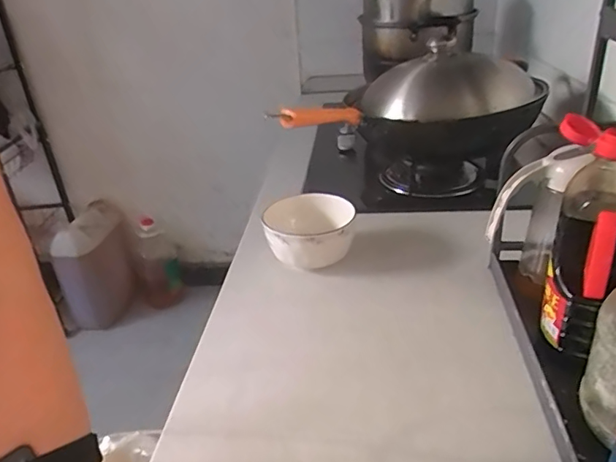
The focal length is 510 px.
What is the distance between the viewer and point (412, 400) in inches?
20.30

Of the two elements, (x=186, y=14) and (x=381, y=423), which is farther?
(x=186, y=14)

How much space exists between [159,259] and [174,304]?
0.173 meters

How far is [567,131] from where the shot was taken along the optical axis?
481 millimetres

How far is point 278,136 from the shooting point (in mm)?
1412

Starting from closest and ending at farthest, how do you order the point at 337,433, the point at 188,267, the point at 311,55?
the point at 337,433 < the point at 311,55 < the point at 188,267

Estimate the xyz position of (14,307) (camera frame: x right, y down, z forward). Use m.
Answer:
(-0.168, 0.044, 0.293)

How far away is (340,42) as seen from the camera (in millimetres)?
1360

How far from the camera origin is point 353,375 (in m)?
0.554

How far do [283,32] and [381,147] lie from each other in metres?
0.911

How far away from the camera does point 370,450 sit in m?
0.458

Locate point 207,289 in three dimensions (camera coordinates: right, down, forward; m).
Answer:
(-0.365, 0.213, 1.847)

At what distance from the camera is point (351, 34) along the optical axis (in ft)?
4.261

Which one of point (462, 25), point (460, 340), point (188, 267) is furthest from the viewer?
point (188, 267)

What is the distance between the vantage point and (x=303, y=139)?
1.290m

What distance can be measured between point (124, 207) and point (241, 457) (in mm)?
1577

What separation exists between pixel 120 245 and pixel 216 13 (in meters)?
0.871

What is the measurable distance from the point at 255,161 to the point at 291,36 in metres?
0.401

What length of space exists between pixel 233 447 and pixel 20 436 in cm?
21.9

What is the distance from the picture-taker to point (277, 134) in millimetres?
1414

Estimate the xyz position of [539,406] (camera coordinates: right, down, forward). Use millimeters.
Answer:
(213, 162, 470)

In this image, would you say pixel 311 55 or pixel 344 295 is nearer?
pixel 344 295

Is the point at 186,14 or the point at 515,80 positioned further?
the point at 186,14
